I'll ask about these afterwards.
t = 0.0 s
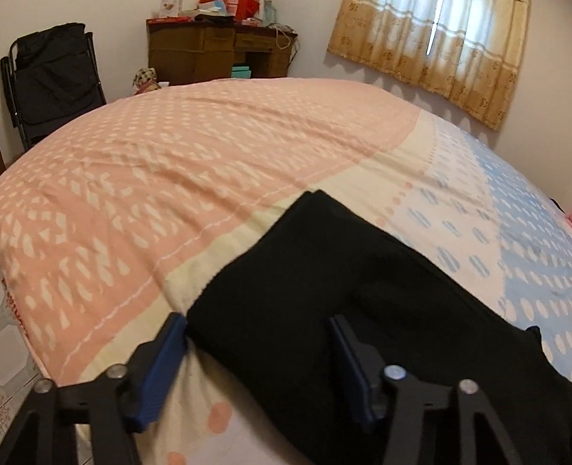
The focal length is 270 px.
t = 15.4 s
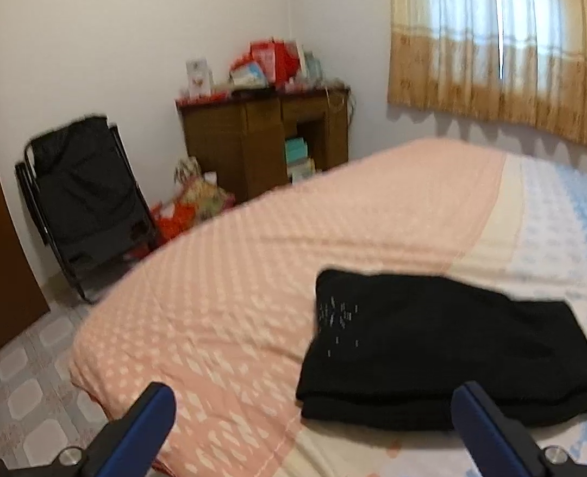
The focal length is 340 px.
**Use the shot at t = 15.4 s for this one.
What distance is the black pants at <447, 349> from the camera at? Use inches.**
8.7

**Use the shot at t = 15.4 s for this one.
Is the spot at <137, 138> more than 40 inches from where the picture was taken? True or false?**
True.

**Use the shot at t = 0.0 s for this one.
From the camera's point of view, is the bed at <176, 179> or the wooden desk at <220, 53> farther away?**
wooden desk

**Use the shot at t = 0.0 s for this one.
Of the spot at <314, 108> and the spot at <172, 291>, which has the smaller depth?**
spot at <172, 291>

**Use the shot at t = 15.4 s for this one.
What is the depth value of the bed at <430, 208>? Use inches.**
22.9

